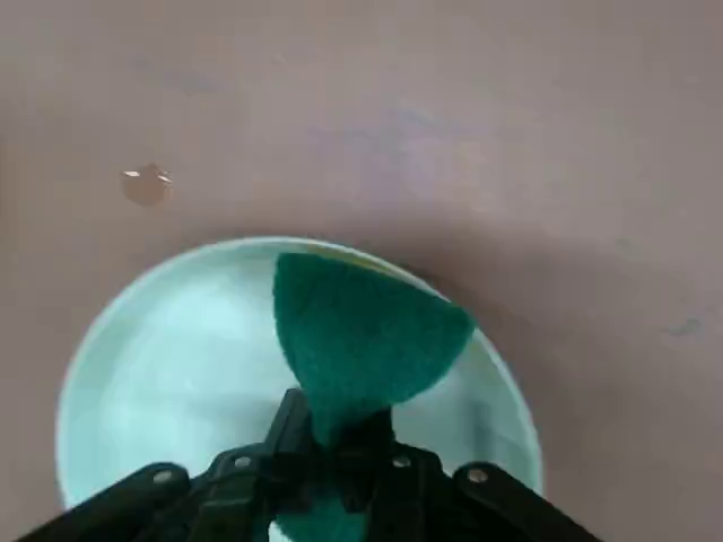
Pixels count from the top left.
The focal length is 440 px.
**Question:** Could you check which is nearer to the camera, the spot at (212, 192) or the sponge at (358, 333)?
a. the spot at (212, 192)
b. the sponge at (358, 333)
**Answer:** b

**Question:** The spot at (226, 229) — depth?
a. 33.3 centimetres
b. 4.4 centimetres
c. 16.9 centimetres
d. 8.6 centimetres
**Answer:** c

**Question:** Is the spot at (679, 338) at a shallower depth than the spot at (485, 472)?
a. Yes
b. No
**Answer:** b

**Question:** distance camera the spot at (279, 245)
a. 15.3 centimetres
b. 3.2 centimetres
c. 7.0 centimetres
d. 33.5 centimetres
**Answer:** a

